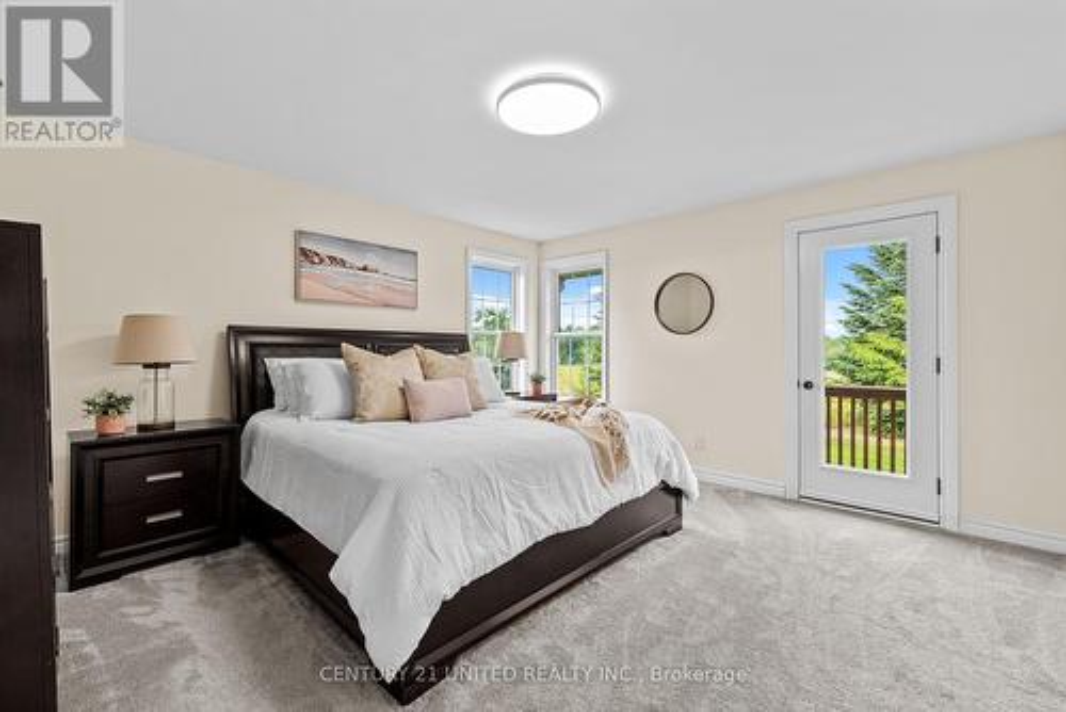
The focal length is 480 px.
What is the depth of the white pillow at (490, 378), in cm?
383.4
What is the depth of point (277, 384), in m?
3.094
